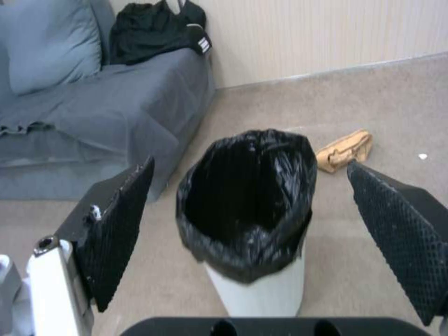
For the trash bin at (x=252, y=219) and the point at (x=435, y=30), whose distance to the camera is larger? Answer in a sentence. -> Looking at the trash bin at (x=252, y=219) and the point at (x=435, y=30), the one further back is the point at (x=435, y=30).
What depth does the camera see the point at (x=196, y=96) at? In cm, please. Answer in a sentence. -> From the lens, the point at (x=196, y=96) is about 106 cm away.
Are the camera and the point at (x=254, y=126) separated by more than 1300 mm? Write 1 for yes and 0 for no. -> 0
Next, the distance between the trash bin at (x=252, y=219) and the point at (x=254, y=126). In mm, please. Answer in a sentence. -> distance from the trash bin at (x=252, y=219) to the point at (x=254, y=126) is roughly 512 mm
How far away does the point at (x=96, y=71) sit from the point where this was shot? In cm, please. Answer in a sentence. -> In this image, the depth of the point at (x=96, y=71) is roughly 119 cm.
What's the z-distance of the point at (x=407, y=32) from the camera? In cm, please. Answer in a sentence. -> From the viewpoint of this photo, the point at (x=407, y=32) is 102 cm away.
